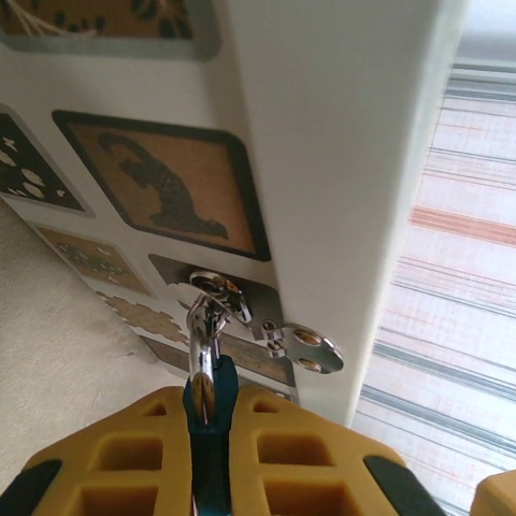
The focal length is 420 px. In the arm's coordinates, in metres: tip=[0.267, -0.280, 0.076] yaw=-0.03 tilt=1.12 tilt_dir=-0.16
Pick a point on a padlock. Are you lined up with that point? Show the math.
Padlock: at (203, 346)
Going straight down, the gripper lands at: (16, 327)
Gap right in the picture ≈ -0.003 m
Gap up in the picture ≈ 0.021 m (measured parallel to the ground, though from here the point appears below the landing spot)
Picture right, in the arm's axes = (cos(yaw), sin(yaw)) = (cos(-0.03), sin(-0.03)) = (1.000, -0.030)
Picture up, in the arm's axes = (-sin(yaw), cos(yaw)) = (0.030, 1.000)
Move = gap right × picture right + gap up × picture up = -0.003 × (1.000, -0.030) + 0.021 × (0.030, 1.000) = (-0.002, 0.021) m
New position = tip + move = (0.267, -0.280) + (-0.002, 0.021) = (0.265, -0.259) m
Length of the move = √((-0.002)² + 0.021²) = 0.021 m
Lined up (within 0.02 m)? 0.021 ≥ 0.02, so no
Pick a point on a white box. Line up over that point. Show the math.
White box: at (328, 129)
Going straight down, the gripper lands at: (16, 327)
Gap right in the picture ≈ -0.013 m (measured parallel to the ground, though from here the point appears right of the landing spot)
Gap up in the picture ≈ 0.068 m
Picture right, in the arm's axes = (cos(yaw), sin(yaw)) = (cos(-0.03), sin(-0.03)) = (1.000, -0.030)
Picture up, in the arm's axes = (-sin(yaw), cos(yaw)) = (0.030, 1.000)
Move = gap right × picture right + gap up × picture up = -0.013 × (1.000, -0.030) + 0.068 × (0.030, 1.000) = (-0.011, 0.068) m
New position = tip + move = (0.267, -0.280) + (-0.011, 0.068) = (0.256, -0.212) m
Length of the move = √((-0.011)² + 0.068²) = 0.069 m
Lined up before the move (within 0.02 m)? 0.069 ≥ 0.02, so no
